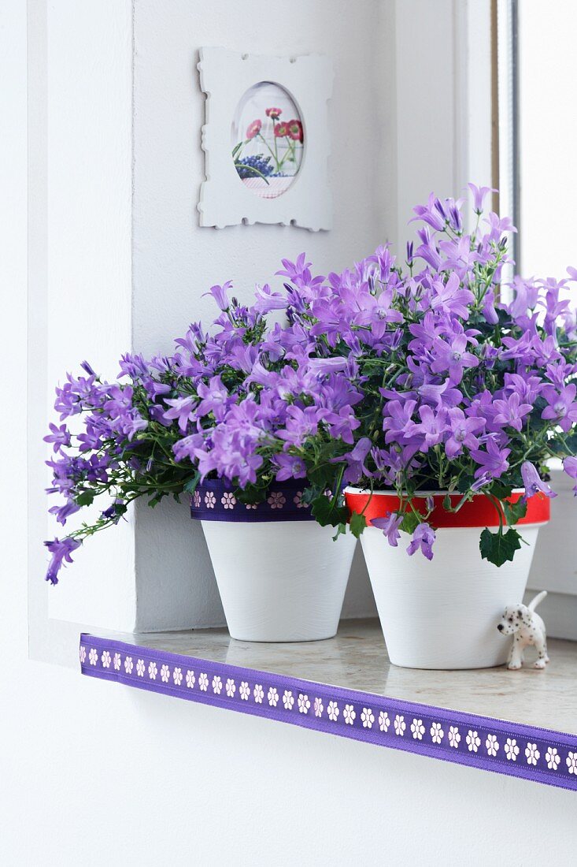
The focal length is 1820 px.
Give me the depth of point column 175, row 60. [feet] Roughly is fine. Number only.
5
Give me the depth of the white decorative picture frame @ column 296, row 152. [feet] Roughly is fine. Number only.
5
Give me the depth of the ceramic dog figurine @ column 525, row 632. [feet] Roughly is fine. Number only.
4
